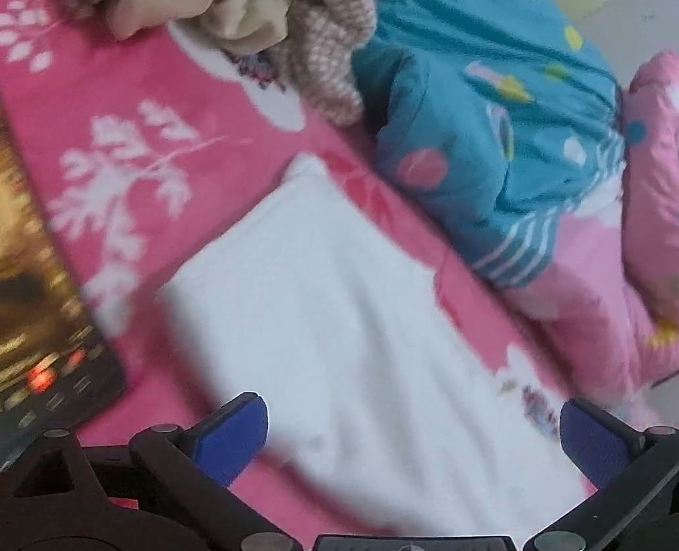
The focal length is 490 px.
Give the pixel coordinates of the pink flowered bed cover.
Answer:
(100, 116)

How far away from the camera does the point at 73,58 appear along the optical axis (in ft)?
0.783

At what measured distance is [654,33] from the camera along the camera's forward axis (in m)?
2.005

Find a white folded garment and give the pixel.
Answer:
(359, 327)

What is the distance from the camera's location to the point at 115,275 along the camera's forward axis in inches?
7.79

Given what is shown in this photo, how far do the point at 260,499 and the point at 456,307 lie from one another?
0.420 meters

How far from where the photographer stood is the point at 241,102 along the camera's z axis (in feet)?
1.308

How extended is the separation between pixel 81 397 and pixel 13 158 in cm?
10.4

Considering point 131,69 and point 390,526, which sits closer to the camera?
point 390,526

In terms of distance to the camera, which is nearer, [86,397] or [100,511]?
[100,511]

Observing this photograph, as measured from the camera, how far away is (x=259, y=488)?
0.198 metres

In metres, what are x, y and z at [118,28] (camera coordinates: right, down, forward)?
(-0.148, -0.156, 0.267)

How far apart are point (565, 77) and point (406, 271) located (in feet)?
1.895

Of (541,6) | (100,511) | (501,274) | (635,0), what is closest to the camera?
(100,511)

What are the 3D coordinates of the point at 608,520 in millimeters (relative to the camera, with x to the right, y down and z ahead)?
(40, 38, 61)

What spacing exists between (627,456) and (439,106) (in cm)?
51.5

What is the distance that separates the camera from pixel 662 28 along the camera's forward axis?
197.5 centimetres

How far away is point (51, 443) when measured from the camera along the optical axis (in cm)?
8.7

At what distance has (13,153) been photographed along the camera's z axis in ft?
0.566
